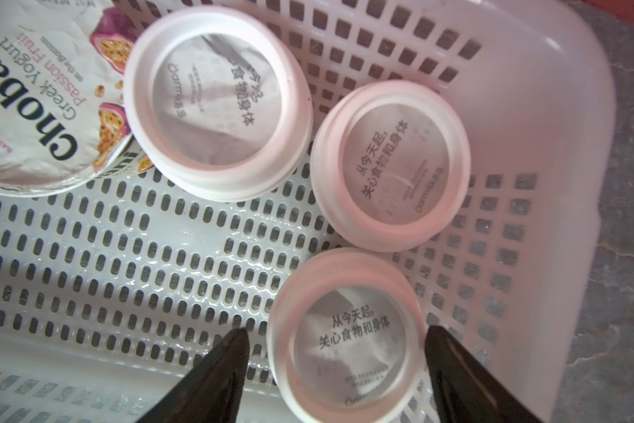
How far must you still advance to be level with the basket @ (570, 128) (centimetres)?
3.1 cm
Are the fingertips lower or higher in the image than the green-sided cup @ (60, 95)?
lower
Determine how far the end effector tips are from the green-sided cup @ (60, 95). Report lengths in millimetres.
157 mm
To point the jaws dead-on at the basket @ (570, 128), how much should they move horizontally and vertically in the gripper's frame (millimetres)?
89 mm right, 73 mm up
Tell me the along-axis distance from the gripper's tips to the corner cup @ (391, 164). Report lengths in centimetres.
4.0 cm
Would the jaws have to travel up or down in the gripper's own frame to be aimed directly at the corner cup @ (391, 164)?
up
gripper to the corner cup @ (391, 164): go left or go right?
right
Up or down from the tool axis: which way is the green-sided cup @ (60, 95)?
up
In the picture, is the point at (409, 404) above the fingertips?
no
